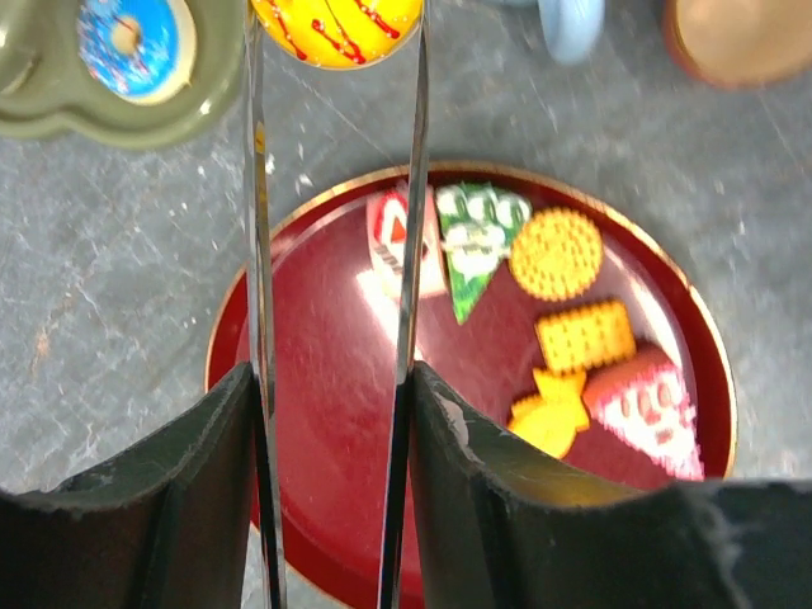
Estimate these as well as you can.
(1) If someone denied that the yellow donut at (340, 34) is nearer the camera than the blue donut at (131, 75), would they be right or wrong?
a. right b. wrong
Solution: b. wrong
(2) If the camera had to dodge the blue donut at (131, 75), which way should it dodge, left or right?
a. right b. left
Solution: a. right
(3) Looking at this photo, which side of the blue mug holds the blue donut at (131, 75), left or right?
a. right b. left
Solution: b. left
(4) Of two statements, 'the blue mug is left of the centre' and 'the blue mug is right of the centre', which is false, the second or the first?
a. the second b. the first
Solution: b. the first
